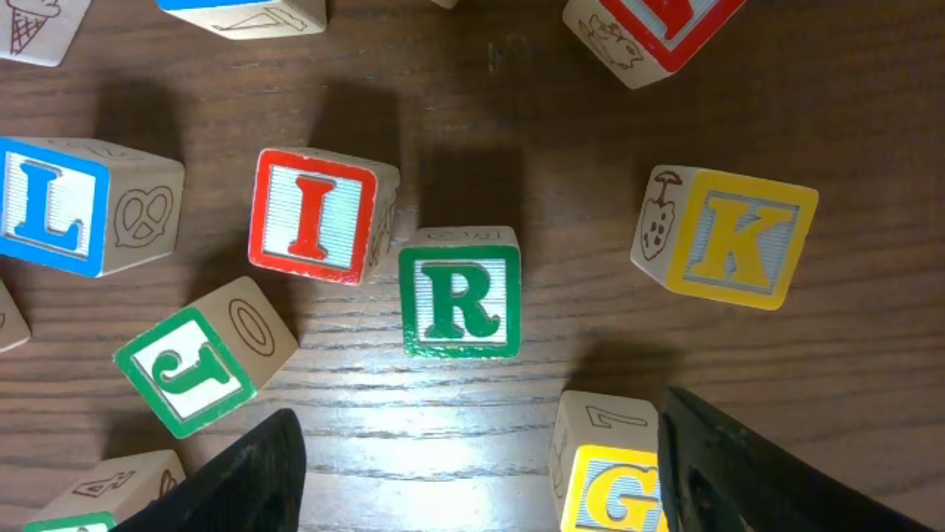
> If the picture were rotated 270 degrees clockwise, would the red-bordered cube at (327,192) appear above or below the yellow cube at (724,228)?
below
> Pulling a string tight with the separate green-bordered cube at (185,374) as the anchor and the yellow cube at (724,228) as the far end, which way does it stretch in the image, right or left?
right
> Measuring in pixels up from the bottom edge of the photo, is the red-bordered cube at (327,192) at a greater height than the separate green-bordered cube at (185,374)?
yes
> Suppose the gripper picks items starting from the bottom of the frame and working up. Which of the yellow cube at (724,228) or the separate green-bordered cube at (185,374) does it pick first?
the separate green-bordered cube
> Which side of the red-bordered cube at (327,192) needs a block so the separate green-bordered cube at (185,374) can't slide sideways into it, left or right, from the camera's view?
left
